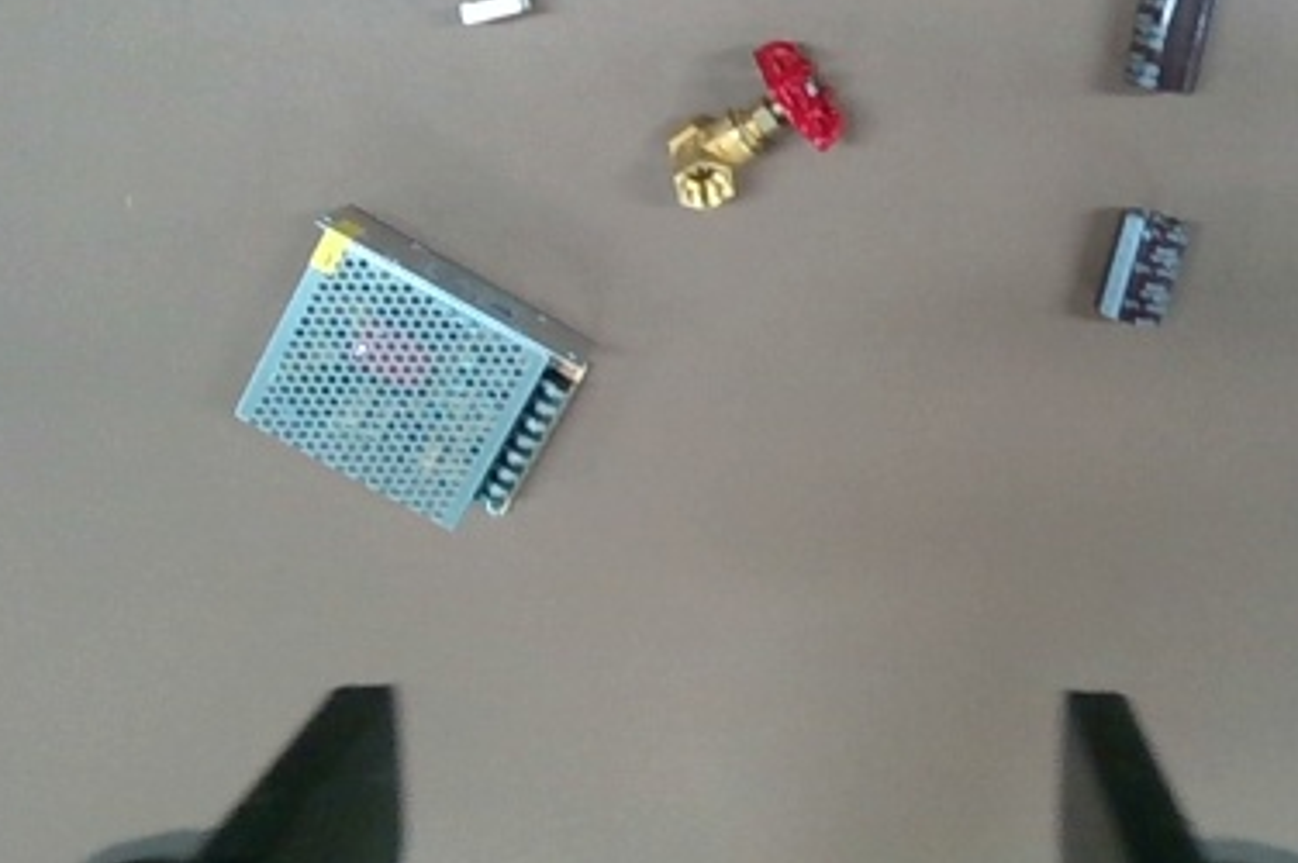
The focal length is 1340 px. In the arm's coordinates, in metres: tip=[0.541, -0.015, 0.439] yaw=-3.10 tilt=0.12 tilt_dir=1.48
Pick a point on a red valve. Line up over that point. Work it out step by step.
Red valve: at (799, 98)
Going straight down, the gripper lands at: (807, 210)
Gap right in the picture: about -0.001 m
Gap up in the picture: about 0.053 m
Picture right, in the arm's axes = (cos(yaw), sin(yaw)) = (cos(-3.10), sin(-3.10)) = (-0.999, -0.042)
Picture up, in the arm's axes = (-sin(yaw), cos(yaw)) = (0.042, -0.999)
Move = gap right * picture right + gap up * picture up = -0.001 * (-0.999, -0.042) + 0.053 * (0.042, -0.999) = (0.003, -0.053) m
Target = tip + move = (0.541, -0.015) + (0.003, -0.053) = (0.544, -0.068) m
Distance to move = sqrt(0.003^2 + (-0.053)^2) = 0.053 m
Lined up to begin with (within 0.02 m)? 0.053 >= 0.02, so no
